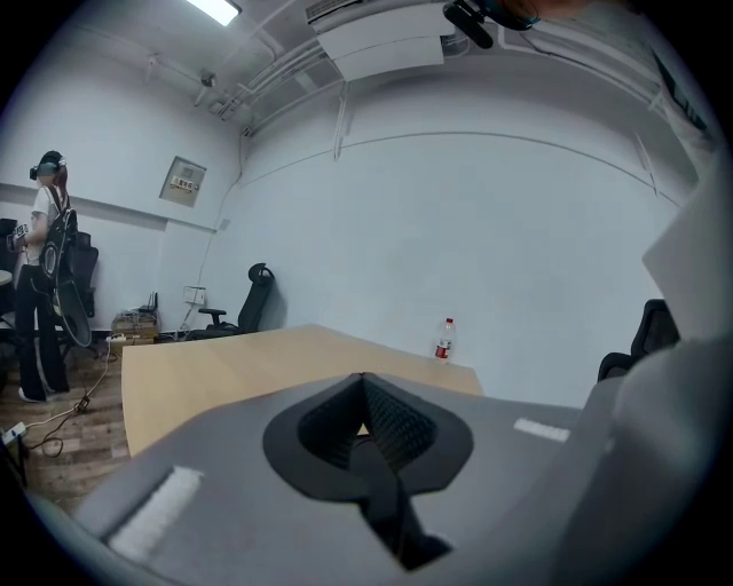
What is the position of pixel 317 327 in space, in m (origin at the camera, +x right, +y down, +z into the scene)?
(-0.302, 0.237, 1.092)

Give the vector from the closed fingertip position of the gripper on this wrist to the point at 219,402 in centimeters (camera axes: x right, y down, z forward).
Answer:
(-35.1, 20.9, 18.5)

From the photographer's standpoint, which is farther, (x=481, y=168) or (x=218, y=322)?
(x=218, y=322)

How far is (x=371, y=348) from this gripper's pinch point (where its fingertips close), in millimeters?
821

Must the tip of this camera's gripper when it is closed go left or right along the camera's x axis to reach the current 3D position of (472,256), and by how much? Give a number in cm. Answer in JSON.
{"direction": "right", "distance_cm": 55.0}

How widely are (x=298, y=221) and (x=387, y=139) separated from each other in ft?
3.079

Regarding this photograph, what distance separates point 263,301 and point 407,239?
3.450 ft

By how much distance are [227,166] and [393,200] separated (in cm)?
249.6

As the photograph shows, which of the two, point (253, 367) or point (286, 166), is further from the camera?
point (286, 166)

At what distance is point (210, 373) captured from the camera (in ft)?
1.234

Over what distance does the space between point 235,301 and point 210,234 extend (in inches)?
44.63

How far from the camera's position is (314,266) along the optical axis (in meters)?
1.201

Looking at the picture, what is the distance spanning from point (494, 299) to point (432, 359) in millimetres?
444

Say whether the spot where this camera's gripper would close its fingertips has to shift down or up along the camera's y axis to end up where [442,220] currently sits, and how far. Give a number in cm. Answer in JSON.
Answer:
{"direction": "up", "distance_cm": 44.8}

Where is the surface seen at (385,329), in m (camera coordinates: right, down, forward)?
(0.120, 0.215, 0.971)

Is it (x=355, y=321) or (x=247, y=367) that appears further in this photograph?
(x=355, y=321)

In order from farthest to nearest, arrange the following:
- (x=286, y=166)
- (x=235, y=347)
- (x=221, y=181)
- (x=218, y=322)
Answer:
(x=221, y=181) > (x=286, y=166) > (x=218, y=322) > (x=235, y=347)

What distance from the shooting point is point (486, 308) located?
763 mm

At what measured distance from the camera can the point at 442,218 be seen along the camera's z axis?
868mm

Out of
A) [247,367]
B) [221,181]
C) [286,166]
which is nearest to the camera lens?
[247,367]

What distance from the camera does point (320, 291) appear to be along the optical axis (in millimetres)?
1171

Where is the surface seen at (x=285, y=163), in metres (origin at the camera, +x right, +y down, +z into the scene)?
(-0.813, -1.334, 1.460)

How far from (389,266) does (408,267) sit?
10.6 cm

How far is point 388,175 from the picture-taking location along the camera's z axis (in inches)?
39.65

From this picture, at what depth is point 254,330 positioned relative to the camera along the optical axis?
1176 mm

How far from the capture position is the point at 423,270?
0.903 m

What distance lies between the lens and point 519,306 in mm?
694
